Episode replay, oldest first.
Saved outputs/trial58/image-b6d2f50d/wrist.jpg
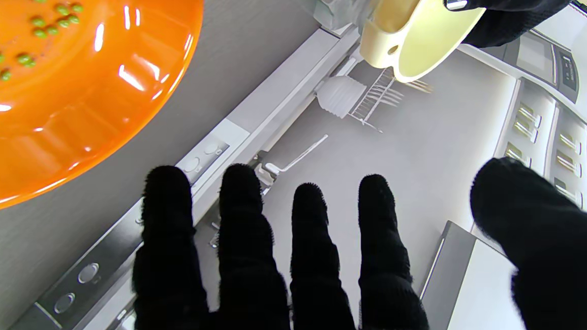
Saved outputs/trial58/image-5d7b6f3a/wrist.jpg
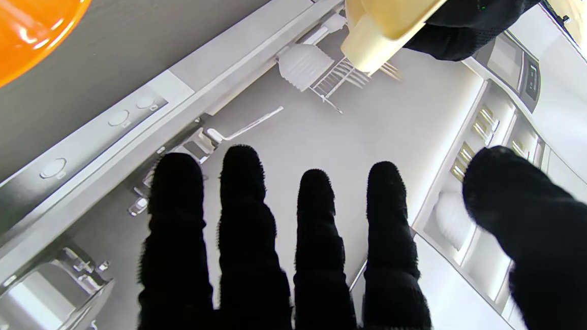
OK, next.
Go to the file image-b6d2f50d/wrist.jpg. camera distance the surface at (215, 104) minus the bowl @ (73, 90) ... 26.1 centimeters
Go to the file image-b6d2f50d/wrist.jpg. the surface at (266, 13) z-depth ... 38.5 centimeters
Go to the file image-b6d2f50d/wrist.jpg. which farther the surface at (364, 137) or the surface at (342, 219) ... The surface at (364, 137)
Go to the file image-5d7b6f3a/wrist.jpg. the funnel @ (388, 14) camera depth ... 15.2 centimeters
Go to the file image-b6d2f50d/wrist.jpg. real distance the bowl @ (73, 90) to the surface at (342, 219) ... 37.6 centimeters
